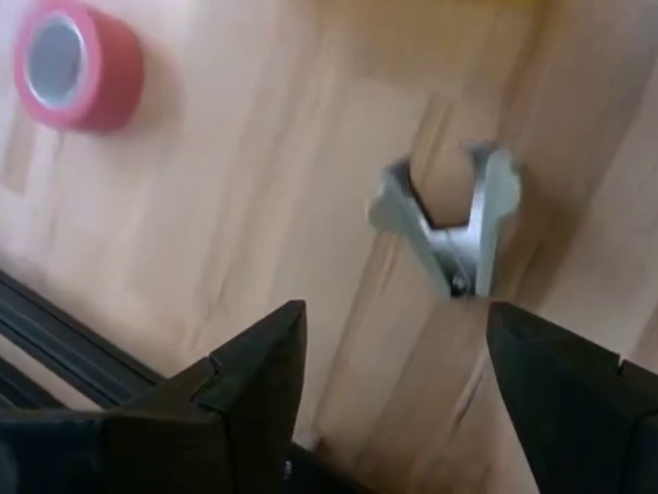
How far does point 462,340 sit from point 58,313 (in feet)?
0.74

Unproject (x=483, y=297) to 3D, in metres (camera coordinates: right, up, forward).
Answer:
(0.061, -0.020, 0.171)

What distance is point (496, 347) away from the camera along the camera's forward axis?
97mm

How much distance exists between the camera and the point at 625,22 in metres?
0.15

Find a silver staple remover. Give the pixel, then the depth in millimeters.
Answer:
(447, 225), 172 millimeters

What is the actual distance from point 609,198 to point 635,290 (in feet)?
0.11

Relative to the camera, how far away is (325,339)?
0.654 ft

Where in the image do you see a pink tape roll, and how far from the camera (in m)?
[77,67], 0.217 m

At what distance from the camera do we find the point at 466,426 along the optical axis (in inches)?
7.00

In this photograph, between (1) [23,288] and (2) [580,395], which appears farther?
(1) [23,288]

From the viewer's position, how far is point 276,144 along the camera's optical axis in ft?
0.66

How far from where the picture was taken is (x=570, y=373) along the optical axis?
68 millimetres

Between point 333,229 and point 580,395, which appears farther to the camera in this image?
point 333,229

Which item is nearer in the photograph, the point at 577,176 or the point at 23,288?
the point at 577,176

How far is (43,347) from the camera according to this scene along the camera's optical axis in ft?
0.83

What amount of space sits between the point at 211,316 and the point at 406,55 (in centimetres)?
15.0

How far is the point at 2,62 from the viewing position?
0.875 ft

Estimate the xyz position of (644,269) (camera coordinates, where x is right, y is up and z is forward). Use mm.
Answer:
(112, -8, 149)

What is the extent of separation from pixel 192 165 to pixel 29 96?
8.8cm
